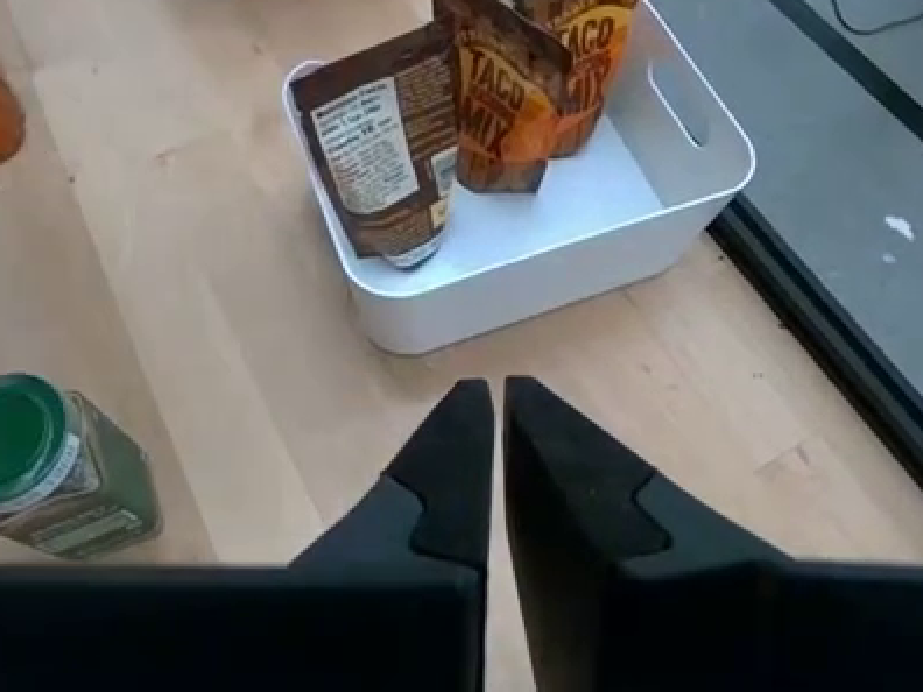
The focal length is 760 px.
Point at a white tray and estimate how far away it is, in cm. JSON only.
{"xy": [632, 175], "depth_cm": 43.2}
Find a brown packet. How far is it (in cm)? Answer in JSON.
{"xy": [513, 59], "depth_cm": 34.9}
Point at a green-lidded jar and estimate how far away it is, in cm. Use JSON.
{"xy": [36, 460], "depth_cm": 24.6}
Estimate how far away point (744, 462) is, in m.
0.357
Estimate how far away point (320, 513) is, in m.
0.343
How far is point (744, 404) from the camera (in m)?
0.371
